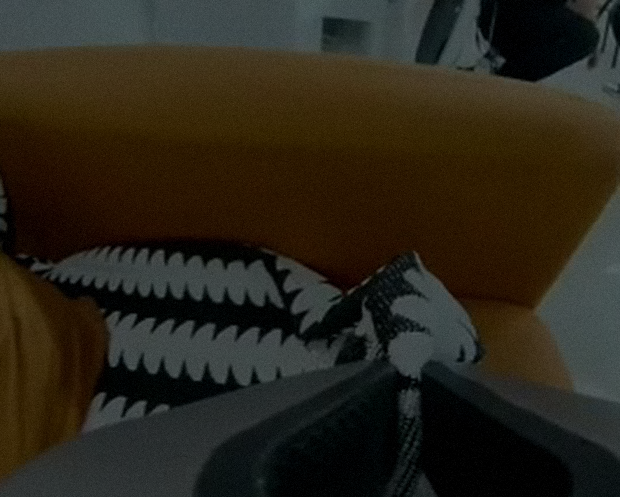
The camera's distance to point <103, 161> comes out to 260 mm.
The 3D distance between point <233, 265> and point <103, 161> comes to 130 mm.
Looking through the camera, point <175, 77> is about 225 mm away.
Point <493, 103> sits 191 mm from the camera.
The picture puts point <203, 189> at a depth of 259 mm.
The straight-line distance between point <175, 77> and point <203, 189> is 81 mm.
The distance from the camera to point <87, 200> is 294 mm.
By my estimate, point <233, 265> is 291 mm from the camera.
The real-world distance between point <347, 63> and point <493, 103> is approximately 103 mm.
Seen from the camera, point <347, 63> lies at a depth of 214 mm.
